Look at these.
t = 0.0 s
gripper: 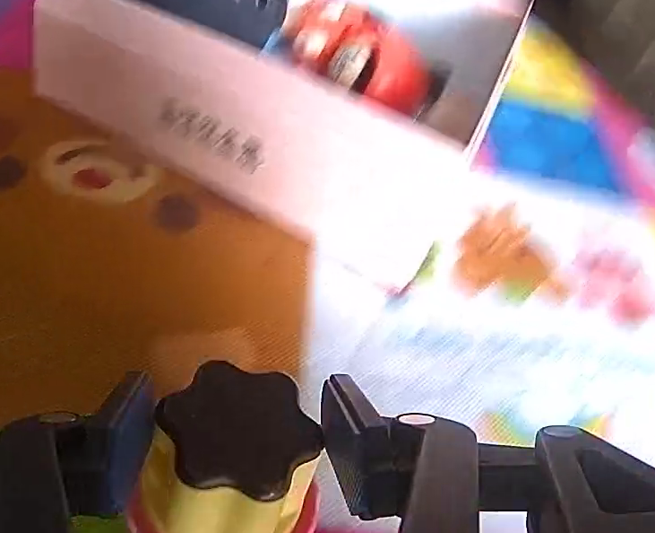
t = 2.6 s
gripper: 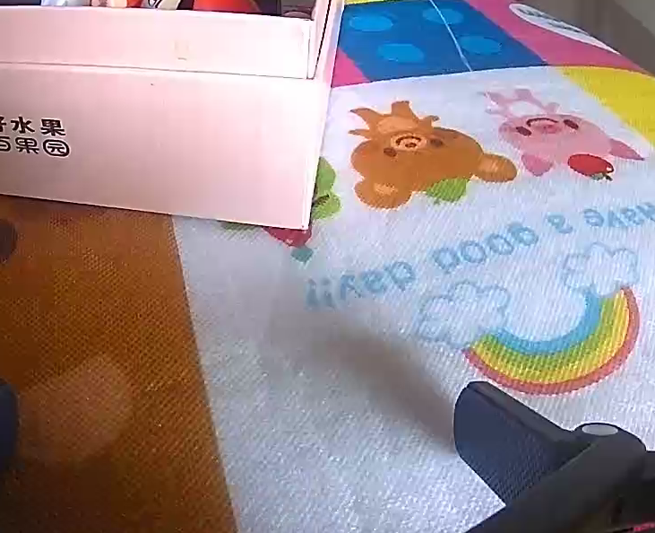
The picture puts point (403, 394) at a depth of 16.2 centimetres.
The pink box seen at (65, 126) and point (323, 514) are 13.1 centimetres apart.
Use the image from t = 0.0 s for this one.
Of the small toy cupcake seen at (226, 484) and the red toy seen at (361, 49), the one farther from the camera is the red toy.
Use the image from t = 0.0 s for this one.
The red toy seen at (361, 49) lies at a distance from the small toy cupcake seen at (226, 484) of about 24.9 centimetres.
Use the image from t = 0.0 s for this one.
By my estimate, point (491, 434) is 23.5 centimetres from the camera.
